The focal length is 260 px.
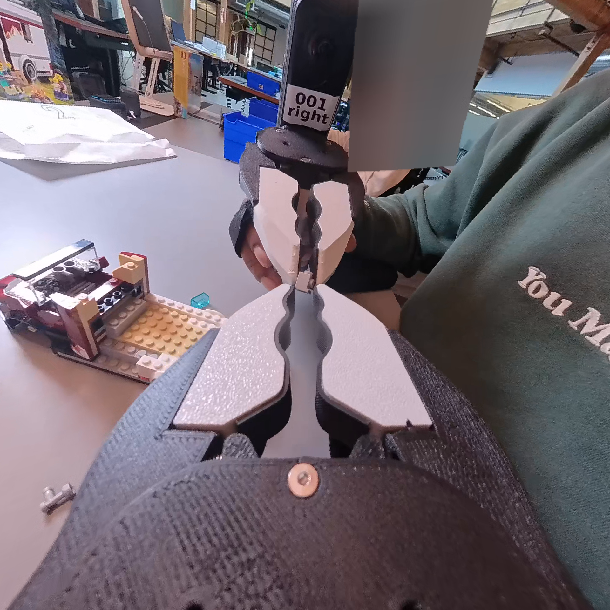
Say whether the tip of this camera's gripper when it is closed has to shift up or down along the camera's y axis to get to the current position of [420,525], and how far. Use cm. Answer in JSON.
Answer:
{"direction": "down", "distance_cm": 4.7}

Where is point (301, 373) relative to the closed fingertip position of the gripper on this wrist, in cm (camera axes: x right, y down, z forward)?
(-0.3, 7.0, 8.5)

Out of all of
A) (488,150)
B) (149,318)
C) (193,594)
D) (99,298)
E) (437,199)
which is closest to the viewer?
(193,594)

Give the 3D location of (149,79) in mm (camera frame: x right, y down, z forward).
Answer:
(-565, -822, 932)

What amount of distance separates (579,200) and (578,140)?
5.7 centimetres

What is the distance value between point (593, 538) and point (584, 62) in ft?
21.039

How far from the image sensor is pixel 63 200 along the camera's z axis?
12.15 inches

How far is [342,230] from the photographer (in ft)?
0.524

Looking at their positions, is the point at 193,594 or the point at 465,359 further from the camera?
the point at 465,359

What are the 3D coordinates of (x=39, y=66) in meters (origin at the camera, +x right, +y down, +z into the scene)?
(-0.449, -0.403, 0.433)

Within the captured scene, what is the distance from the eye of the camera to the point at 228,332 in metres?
0.093

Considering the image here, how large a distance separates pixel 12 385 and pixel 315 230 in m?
0.210

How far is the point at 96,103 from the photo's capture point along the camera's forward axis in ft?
1.989

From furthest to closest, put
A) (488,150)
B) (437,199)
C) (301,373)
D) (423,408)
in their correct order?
1. (437,199)
2. (488,150)
3. (301,373)
4. (423,408)

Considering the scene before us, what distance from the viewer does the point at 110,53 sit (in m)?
2.633

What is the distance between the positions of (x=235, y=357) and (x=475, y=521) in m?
0.068

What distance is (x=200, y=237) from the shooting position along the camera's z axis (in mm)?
340

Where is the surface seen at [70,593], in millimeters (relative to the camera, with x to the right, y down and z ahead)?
(-34, 42, 37)

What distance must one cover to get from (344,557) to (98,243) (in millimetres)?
341

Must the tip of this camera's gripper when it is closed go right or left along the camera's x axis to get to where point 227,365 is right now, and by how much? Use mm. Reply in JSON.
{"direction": "left", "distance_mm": 24}

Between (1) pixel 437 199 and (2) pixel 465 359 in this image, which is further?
(1) pixel 437 199

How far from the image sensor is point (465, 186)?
308 mm

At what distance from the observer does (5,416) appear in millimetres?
146

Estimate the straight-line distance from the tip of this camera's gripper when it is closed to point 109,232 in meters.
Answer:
0.277

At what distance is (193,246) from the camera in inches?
12.67

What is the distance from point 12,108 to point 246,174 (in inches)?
18.68
